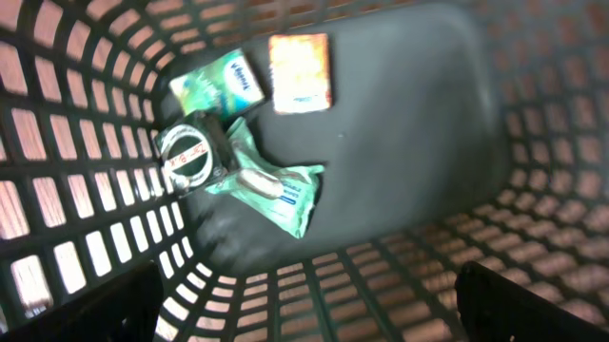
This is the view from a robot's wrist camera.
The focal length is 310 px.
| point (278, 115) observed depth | 12.8 in. |
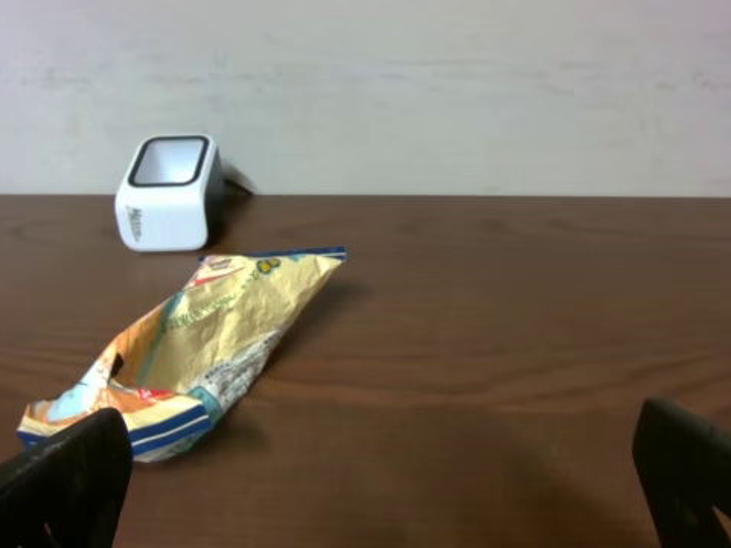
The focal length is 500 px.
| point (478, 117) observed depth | 21.9 in. |
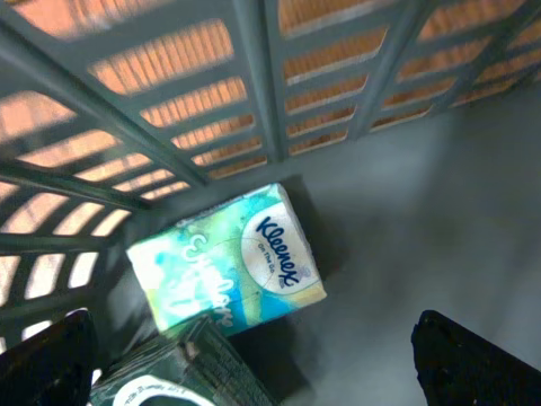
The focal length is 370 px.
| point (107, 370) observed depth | 6.3 in. |
